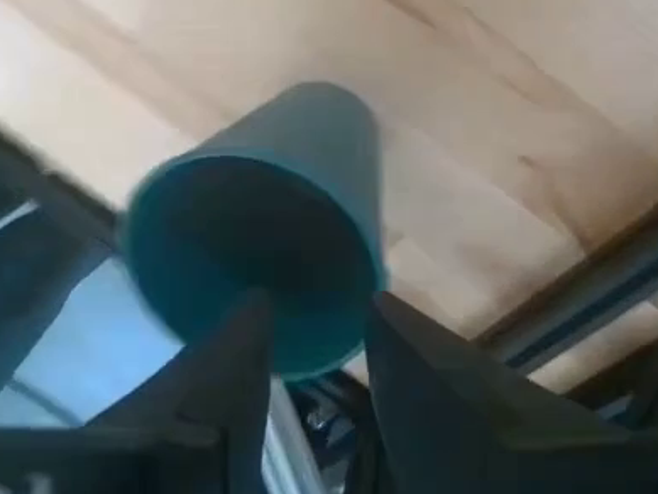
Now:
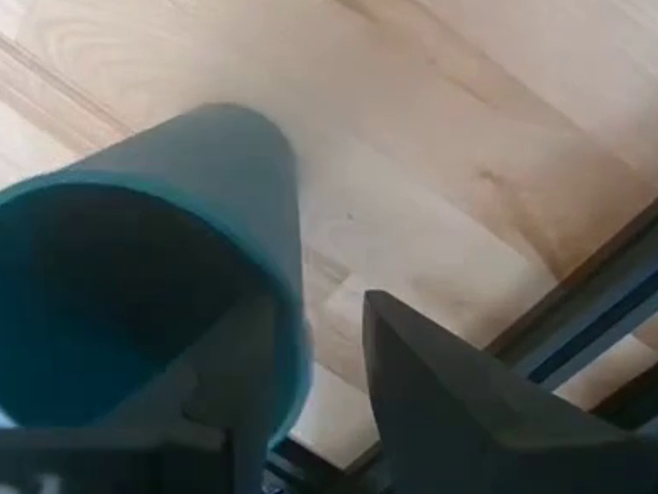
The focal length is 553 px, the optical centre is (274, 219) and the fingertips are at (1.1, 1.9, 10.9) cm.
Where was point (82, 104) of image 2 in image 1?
[185, 87]
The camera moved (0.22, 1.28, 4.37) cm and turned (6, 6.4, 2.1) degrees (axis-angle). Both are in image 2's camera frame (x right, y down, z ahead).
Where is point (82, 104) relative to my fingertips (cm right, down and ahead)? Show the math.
In image 1: (185, 87)
Lens distortion: small
With the camera's turn undone = (185, 87) rotated by (-6, -6.4, -2.1) degrees = (119, 149)
Disparity in y = 149 − 104 = 45 px
Pixels from centre = 149 − 219 = -70 px
Depth = (focal length × move down − pixels from centre × move ahead) ÷ disparity = (553 × 1.28 − (-70) × 4.37) ÷ 45 = (707.84 − (-305.9)) ÷ 45 = 1013.74 ÷ 45 = 22.5 cm
Right of the camera = (x − centre x) × depth ÷ focal length = (82 − 274) × 22.5 ÷ 553 = -7.8 cm
Down from the camera = (y − centre y) × depth ÷ focal length = (104 − 219) × 22.5 ÷ 553 = -4.7 cm
From the fingertips = (right, down, depth) − fingertips = (-7.8, -4.7, 22.5) − (1.1, 1.9, 10.9) = (-8.9, -6.6, 11.6) cm
Is that point where the fingertips would close? no
